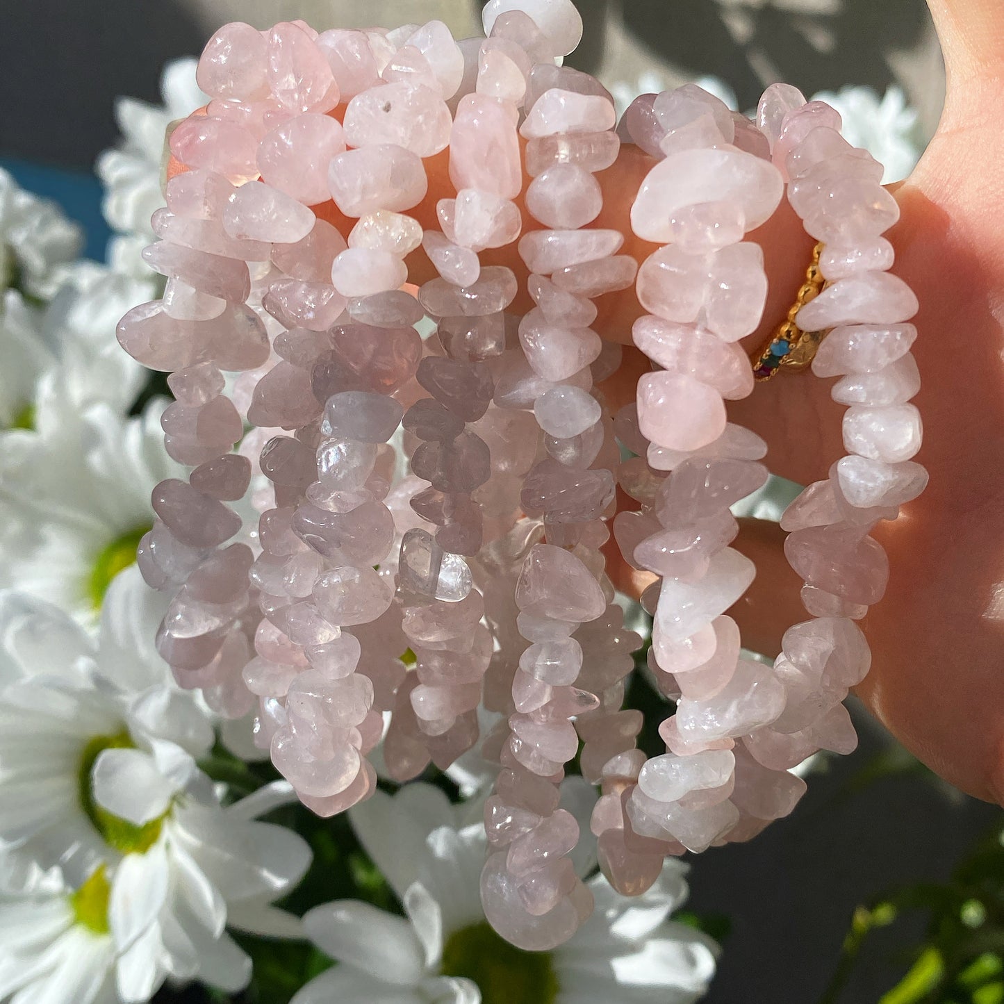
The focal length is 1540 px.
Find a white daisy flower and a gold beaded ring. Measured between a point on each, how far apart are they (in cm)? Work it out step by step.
White daisy flower: at (144, 162), depth ≈ 25.1 cm
Gold beaded ring: at (791, 335), depth ≈ 18.3 cm
Difference in the image plane ≈ 10.0 cm
Depth difference = 25.1 − 18.3 = 6.8 cm
Straight-line distance = √(difference in the image plane² + depth difference²) = √(10.0² + 6.8²) = 12.1 cm
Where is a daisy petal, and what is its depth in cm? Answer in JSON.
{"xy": [367, 940], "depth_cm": 18.8}
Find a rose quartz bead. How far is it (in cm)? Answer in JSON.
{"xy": [704, 187], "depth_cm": 15.1}
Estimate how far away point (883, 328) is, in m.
0.16
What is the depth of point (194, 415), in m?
0.17
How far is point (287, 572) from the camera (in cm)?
16.7
